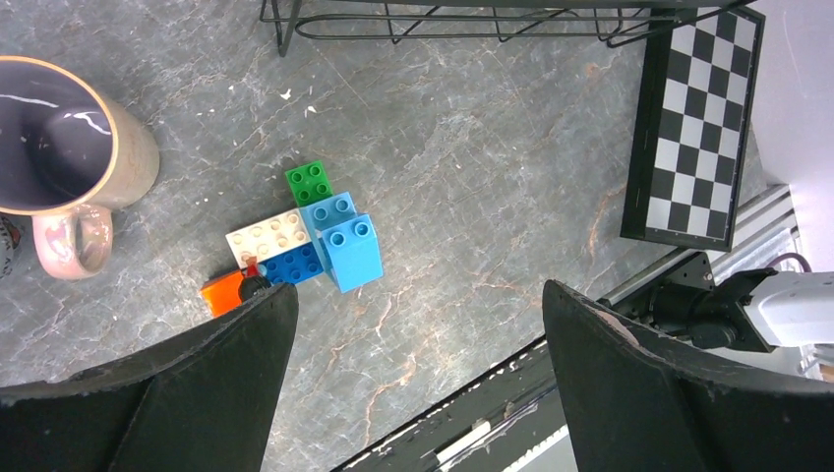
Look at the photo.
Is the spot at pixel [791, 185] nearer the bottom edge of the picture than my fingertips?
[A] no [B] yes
[A] no

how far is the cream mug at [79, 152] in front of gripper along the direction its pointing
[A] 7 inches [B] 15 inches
[A] 7 inches

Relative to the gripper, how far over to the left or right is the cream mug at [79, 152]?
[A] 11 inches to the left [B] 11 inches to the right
[A] 11 inches to the left

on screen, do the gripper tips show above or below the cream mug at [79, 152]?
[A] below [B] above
[A] below

